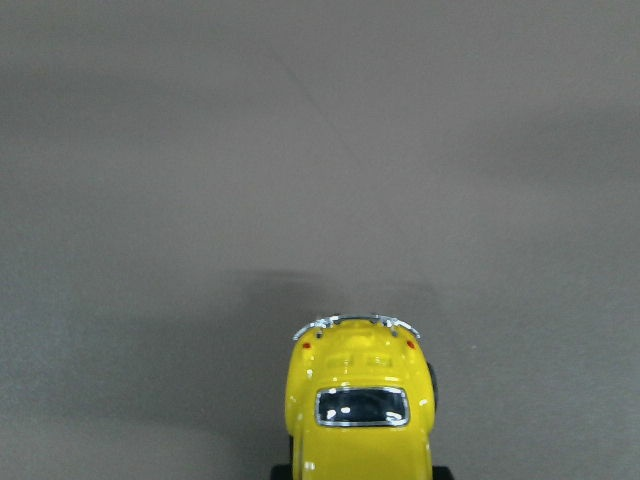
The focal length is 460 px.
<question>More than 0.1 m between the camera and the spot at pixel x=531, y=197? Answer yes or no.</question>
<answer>yes</answer>
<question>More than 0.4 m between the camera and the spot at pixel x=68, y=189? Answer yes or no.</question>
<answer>no</answer>
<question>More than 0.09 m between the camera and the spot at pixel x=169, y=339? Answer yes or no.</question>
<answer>yes</answer>
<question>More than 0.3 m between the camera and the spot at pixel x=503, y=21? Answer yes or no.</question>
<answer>no</answer>
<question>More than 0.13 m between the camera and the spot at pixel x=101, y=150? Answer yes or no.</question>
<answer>yes</answer>
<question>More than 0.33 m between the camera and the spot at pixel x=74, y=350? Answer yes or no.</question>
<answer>no</answer>
